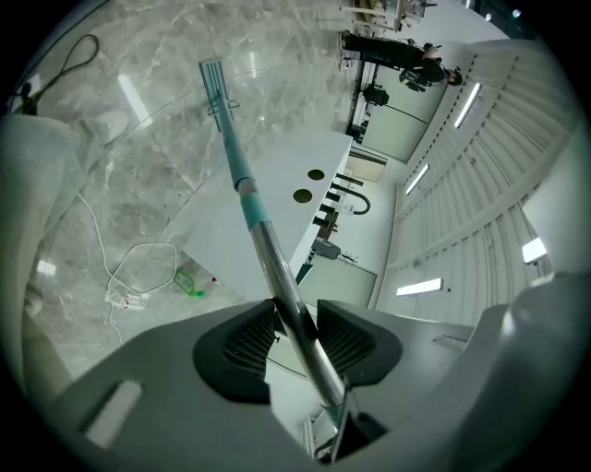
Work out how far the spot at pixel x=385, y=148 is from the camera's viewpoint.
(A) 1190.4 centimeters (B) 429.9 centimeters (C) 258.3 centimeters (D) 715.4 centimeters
B
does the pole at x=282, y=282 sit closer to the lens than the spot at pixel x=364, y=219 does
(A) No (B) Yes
B
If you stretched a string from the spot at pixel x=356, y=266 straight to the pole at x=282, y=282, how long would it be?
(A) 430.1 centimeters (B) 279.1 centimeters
A
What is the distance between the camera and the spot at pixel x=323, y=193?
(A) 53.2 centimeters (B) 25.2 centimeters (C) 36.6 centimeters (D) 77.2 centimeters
D
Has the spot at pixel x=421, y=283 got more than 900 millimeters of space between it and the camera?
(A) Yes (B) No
A
